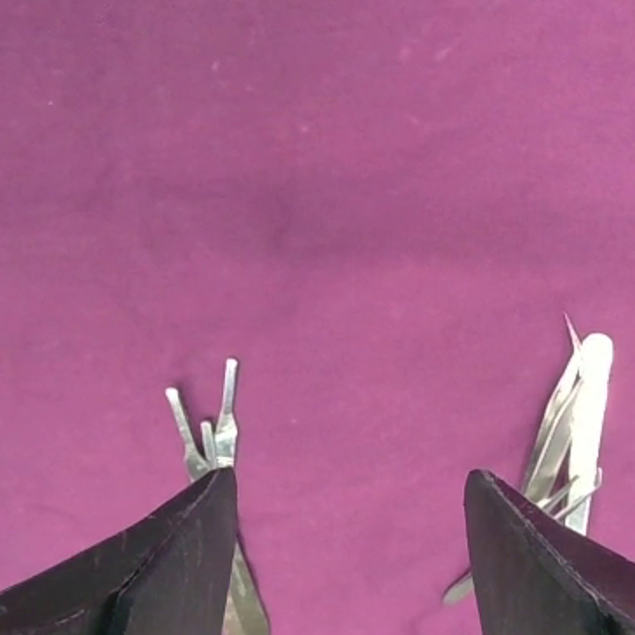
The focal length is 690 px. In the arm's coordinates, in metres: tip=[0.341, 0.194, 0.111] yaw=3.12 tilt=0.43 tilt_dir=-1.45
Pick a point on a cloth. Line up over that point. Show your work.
Cloth: pixel (72, 189)
Spot straight below the gripper: (371, 330)
Error right in the picture ≈ -0.095 m
Error up in the picture ≈ 0.047 m
Picture right, in the arm's axes = (cos(yaw), sin(yaw)) = (cos(3.12), sin(3.12)) = (-1.000, 0.022)
Picture up, in the arm's axes = (-sin(yaw), cos(yaw)) = (-0.022, -1.000)
Move = error right × picture right + error up × picture up = -0.095 × (-1.000, 0.022) + 0.047 × (-0.022, -1.000) = (0.094, -0.049) m
New position = tip + move = (0.341, 0.194) + (0.094, -0.049) = (0.435, 0.145) m
Length of the move = √(0.094² + (-0.049)²) = 0.106 m
Lined up to begin with (within 0.02 m)? 0.106 ≥ 0.02, so no
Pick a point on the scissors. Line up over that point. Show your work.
Scissors: pixel (246, 627)
Spot straight below the gripper: (371, 330)
Error right in the picture ≈ -0.055 m
Error up in the picture ≈ -0.145 m
Picture right, in the arm's axes = (cos(yaw), sin(yaw)) = (cos(3.12), sin(3.12)) = (-1.000, 0.022)
Picture up, in the arm's axes = (-sin(yaw), cos(yaw)) = (-0.022, -1.000)
Move = error right × picture right + error up × picture up = -0.055 × (-1.000, 0.022) + (-0.145) × (-0.022, -1.000) = (0.058, 0.144) m
New position = tip + move = (0.341, 0.194) + (0.058, 0.144) = (0.399, 0.338) m
Length of the move = √(0.058² + 0.144²) = 0.155 m
Lined up to begin with (within 0.02 m)? 0.155 ≥ 0.02, so no
